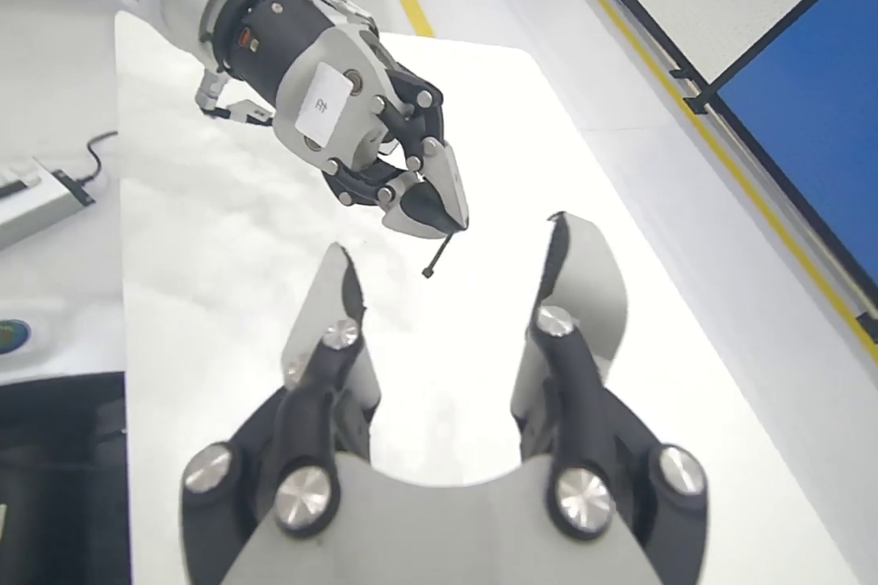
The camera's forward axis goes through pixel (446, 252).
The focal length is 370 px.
Tell me the x, y and z of the white sticker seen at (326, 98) as seen from the camera, in centimeters, with x right, y down, z forward. Answer: (-6.5, -7.6, 18.4)
